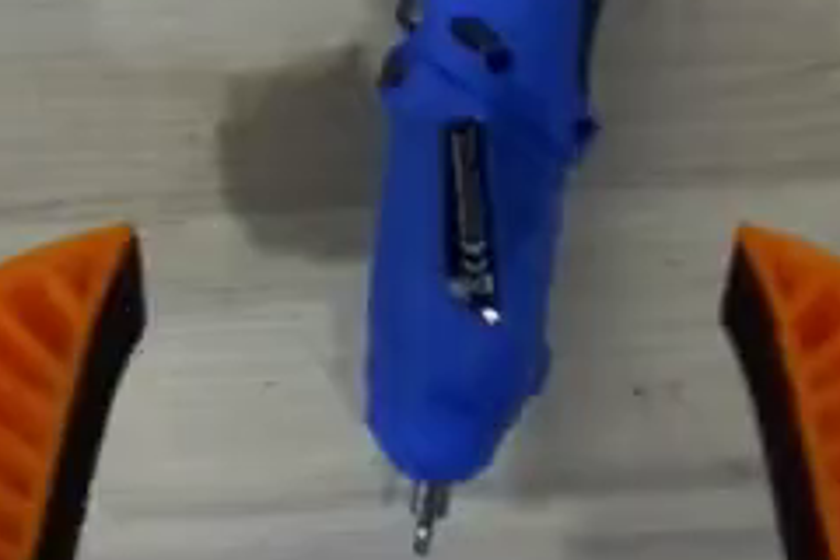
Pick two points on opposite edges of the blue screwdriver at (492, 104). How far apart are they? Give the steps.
Physical size: about 5.2 cm
Opposite edges: (382, 96), (588, 112)
Size in the image = sqrt((588 - 382)^2 + (112 - 96)^2) = 207 px
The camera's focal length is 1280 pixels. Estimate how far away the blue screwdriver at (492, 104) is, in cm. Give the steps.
Depth = focal length * physical size / size in the image = 1280 * 5.2 / 207 = 32.2 cm
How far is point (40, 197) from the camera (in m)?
0.359
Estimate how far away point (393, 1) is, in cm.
34.8
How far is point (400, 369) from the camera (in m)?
0.327
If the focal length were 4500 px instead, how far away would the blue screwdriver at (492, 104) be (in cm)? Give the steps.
Depth = focal length * physical size / size in the image = 4500 * 5.2 / 207 = 113.0 cm
